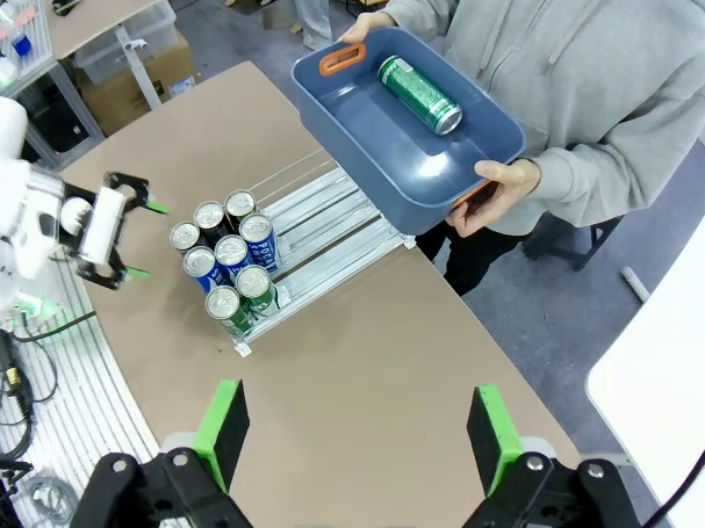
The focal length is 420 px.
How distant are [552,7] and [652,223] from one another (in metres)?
2.009

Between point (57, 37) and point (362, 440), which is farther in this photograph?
point (57, 37)

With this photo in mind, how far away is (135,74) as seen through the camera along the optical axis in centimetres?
159.8

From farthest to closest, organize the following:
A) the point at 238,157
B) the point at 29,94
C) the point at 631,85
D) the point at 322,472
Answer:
1. the point at 29,94
2. the point at 238,157
3. the point at 322,472
4. the point at 631,85

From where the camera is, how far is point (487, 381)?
69.1cm

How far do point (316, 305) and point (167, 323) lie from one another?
28.1 centimetres

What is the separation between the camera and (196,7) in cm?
242.0

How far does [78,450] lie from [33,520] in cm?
25.4

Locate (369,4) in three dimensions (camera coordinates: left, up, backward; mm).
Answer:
(-105, 1549, -2152)

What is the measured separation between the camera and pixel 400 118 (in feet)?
2.068

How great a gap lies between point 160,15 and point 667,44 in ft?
6.543

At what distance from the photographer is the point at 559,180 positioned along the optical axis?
500mm

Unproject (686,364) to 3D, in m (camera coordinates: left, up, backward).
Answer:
(-0.753, -0.220, -0.702)

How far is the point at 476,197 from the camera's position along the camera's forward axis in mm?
561

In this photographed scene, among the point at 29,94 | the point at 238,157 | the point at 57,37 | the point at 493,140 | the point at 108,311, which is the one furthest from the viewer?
the point at 29,94

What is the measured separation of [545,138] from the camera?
1.929ft

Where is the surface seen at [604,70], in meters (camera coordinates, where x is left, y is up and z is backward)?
(-0.334, 0.260, -0.442)

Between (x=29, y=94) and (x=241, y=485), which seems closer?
(x=241, y=485)

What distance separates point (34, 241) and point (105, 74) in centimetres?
175.2

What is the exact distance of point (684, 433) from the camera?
64.3 cm

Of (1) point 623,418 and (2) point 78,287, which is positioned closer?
(1) point 623,418

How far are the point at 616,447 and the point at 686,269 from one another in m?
1.096

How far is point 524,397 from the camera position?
2.236ft
